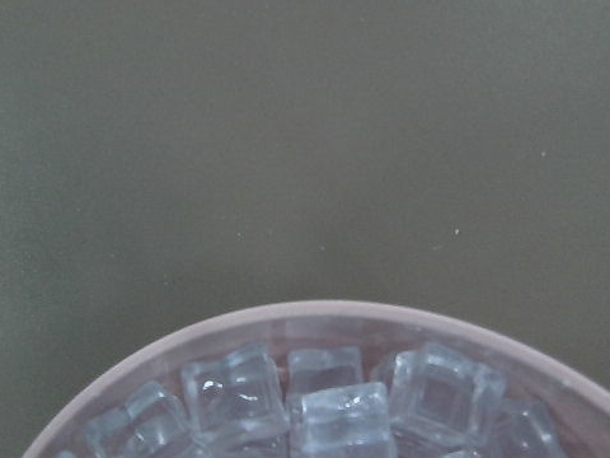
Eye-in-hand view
(1) From where this photo was taken, how far away is the spot at pixel 173,372?
A) 12.9 in
B) 6.3 in
C) 26.8 in
Solution: B
(2) Is the spot at pixel 165,452 more remote from the camera than the spot at pixel 441,275?
A) Yes
B) No
Solution: B
(3) Determine whether the spot at pixel 447,131 is positioned farther from the camera than the spot at pixel 366,396.
A) No
B) Yes
Solution: B
(4) Determine the distance from the spot at pixel 441,275 to the spot at pixel 605,36.
A) 4.3 in
B) 2.1 in
Solution: A
(5) dist the spot at pixel 173,372 to the spot at pixel 447,131?
A) 8.7 in
B) 21.1 in
C) 13.6 in
D) 5.6 in
Solution: D
(6) Looking at this photo, what's the depth of the spot at pixel 475,386?
A) 12.4 in
B) 6.2 in
C) 3.1 in
Solution: B
(7) how far the spot at pixel 366,396 from the spot at pixel 475,386
A) 1.2 in
B) 4.3 in
C) 2.2 in
Solution: A
(8) depth from camera for the spot at pixel 605,36
A) 15.4 in
B) 8.9 in
Solution: B
